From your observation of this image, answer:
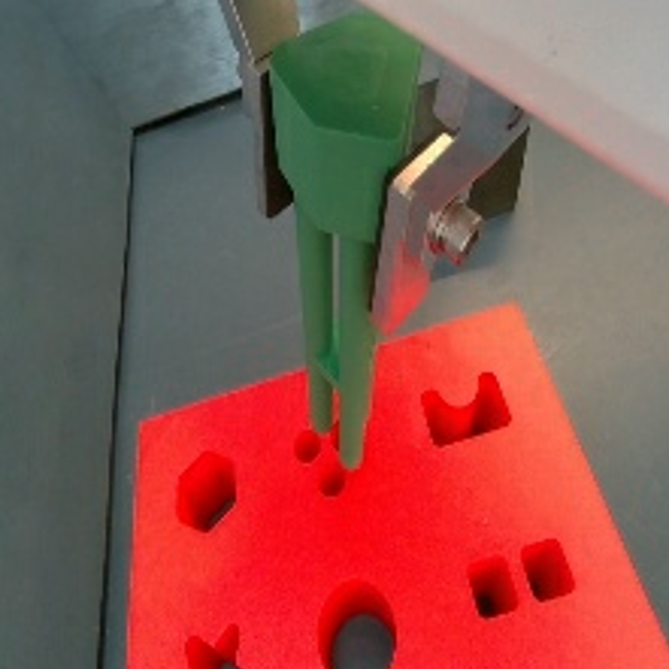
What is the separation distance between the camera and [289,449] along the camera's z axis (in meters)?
0.257

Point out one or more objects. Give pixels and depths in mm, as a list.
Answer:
- red board (440, 522): 229 mm

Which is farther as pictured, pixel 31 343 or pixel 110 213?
pixel 110 213

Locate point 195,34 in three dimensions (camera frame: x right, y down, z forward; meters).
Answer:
(-0.149, -0.241, 0.498)

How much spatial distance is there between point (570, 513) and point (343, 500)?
106 millimetres

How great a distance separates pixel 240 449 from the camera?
10.24 inches

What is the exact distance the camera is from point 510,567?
216 millimetres

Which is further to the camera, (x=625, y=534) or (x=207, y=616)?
(x=625, y=534)

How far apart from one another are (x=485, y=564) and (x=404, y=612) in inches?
1.67

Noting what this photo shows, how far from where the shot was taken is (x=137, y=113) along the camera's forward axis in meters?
0.500

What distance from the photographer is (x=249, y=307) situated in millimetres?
373

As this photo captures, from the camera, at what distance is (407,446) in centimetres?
24.9

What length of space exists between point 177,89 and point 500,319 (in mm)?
396

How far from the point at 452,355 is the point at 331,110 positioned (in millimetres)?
174

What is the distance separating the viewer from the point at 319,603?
218mm

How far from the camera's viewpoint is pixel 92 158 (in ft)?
1.429

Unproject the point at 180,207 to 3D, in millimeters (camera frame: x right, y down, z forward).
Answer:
(-147, -91, 442)

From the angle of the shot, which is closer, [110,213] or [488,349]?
[488,349]
